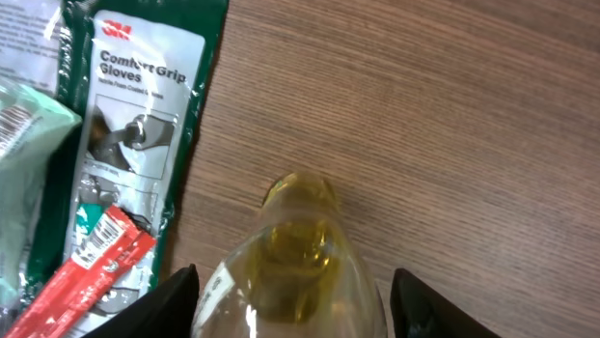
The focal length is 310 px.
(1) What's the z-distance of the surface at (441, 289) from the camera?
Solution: Roughly 20 cm from the viewpoint.
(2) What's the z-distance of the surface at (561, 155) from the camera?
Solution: Roughly 19 cm from the viewpoint.
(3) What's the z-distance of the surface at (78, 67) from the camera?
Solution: Roughly 18 cm from the viewpoint.
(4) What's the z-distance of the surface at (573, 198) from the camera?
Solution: Roughly 19 cm from the viewpoint.
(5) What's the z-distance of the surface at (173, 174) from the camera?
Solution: Roughly 19 cm from the viewpoint.
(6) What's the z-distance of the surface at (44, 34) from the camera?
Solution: Roughly 18 cm from the viewpoint.
